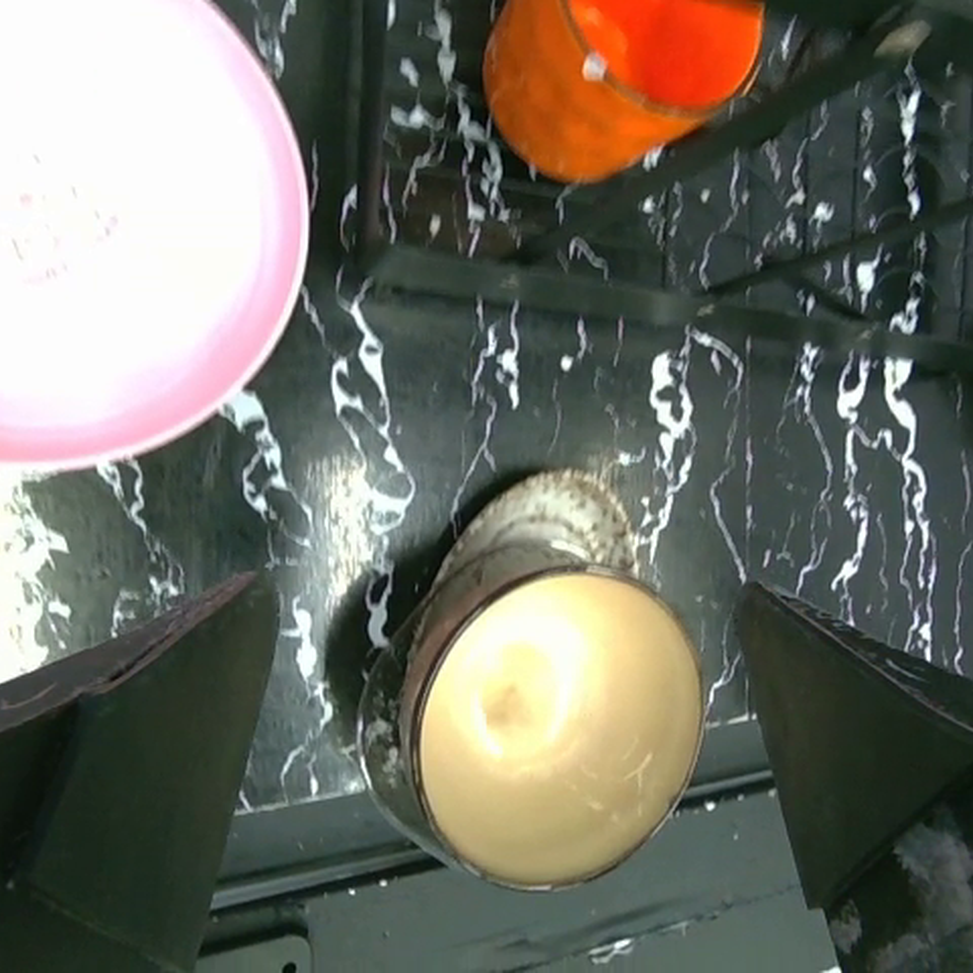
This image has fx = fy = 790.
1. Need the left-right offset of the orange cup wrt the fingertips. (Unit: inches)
1.0 right
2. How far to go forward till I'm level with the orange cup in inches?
8.5
